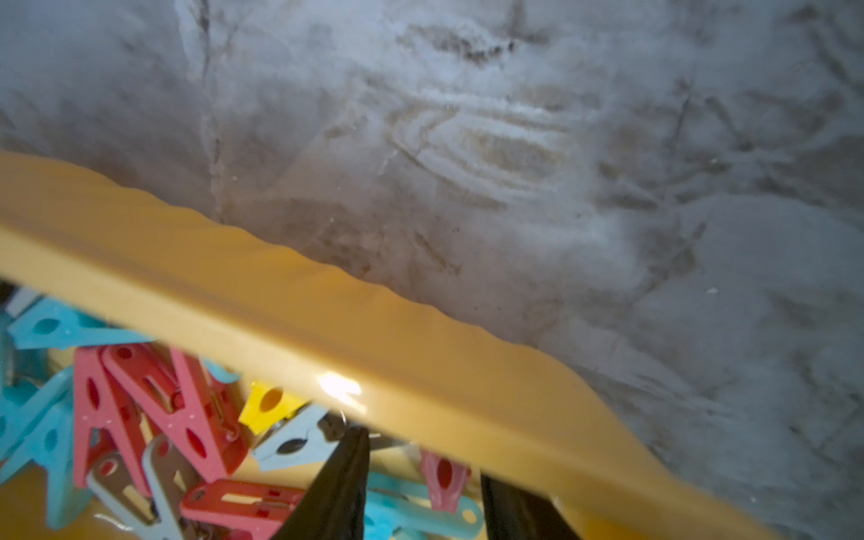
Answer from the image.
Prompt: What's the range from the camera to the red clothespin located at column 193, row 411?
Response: 9.8 cm

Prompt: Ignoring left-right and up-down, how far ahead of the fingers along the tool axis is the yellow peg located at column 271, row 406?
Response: 1.0 cm

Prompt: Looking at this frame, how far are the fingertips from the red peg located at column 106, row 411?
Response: 10.9 cm

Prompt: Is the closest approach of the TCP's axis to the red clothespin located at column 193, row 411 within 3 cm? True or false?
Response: false

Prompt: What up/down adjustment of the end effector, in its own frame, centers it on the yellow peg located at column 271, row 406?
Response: up: 0.3 cm

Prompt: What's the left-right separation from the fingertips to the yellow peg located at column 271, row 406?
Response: left: 5.3 cm

